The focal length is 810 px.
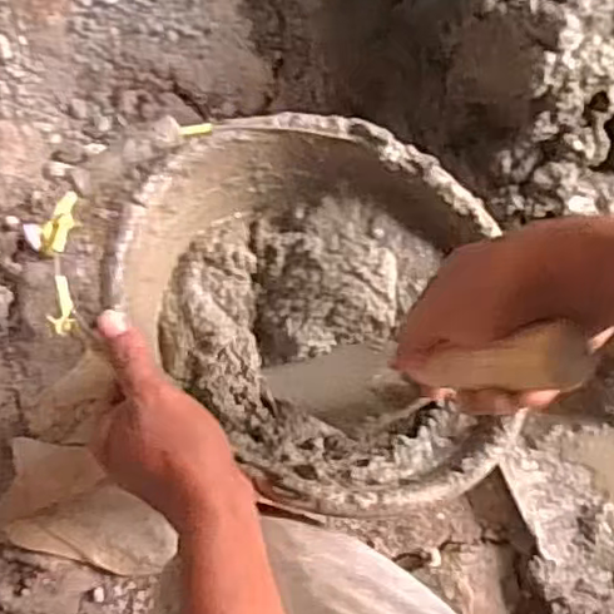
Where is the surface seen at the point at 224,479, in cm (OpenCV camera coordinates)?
(-4.6, 10.0, 45.4)

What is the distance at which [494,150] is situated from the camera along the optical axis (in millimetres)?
614

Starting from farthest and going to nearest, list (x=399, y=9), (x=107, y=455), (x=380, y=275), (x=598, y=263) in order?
(x=399, y=9), (x=380, y=275), (x=107, y=455), (x=598, y=263)

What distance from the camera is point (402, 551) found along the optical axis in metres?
0.695

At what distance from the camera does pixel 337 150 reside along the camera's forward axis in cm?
57.6

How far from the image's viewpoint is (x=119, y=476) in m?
0.465

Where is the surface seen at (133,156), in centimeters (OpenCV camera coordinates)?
(-10.8, -9.1, 53.2)

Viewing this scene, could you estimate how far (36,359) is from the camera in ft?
2.533

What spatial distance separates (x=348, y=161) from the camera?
0.578 m

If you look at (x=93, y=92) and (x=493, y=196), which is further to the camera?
(x=93, y=92)

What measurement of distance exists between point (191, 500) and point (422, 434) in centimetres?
18.2

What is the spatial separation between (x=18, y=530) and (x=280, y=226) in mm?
387

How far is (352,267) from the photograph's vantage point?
58.0 cm

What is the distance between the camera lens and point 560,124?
0.582 metres

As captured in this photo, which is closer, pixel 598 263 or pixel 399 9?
pixel 598 263

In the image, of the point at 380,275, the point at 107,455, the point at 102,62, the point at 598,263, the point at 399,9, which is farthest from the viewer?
the point at 102,62

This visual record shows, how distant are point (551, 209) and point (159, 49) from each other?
408 mm

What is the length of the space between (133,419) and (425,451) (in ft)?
0.660

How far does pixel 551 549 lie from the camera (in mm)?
657

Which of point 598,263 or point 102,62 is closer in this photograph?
point 598,263

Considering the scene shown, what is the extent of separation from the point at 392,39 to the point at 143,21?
24.5 cm

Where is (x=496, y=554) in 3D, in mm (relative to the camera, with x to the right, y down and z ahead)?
(169, 221, 685)

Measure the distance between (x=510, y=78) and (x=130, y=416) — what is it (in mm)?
352
